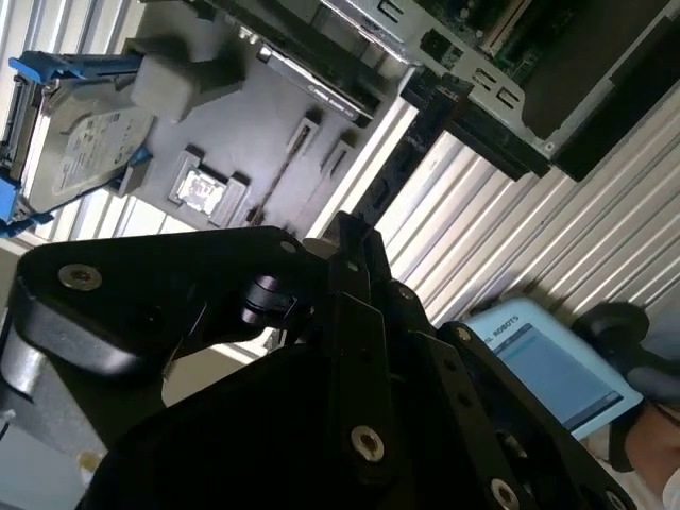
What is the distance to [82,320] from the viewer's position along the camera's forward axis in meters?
0.065

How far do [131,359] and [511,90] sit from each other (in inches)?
7.77

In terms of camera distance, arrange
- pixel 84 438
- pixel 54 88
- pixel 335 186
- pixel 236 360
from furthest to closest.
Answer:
1. pixel 236 360
2. pixel 335 186
3. pixel 54 88
4. pixel 84 438

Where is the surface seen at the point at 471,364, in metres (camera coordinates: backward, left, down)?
(-0.107, -0.034, 0.028)

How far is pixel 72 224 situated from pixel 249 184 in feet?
0.644

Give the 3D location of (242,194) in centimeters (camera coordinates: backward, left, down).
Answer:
(-39.1, 9.0, -5.5)

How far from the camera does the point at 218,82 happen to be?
0.957 feet

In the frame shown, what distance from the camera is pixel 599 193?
0.392 metres

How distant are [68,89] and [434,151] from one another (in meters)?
0.280

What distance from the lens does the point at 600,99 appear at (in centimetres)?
20.3

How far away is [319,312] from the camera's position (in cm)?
9.8

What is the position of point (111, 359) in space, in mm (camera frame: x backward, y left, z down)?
(-65, 36, 16)

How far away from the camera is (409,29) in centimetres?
18.7

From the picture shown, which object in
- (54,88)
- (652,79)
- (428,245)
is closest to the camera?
(652,79)

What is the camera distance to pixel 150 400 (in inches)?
2.68

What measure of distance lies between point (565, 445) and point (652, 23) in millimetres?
202

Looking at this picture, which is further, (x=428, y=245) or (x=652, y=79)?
(x=428, y=245)

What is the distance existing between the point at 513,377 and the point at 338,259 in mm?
55

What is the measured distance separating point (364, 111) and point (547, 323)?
0.285 meters

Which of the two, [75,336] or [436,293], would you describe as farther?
[436,293]

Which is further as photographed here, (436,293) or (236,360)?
(236,360)

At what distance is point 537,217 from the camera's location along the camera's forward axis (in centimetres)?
40.5

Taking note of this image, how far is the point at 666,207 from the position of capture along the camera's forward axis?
15.57 inches
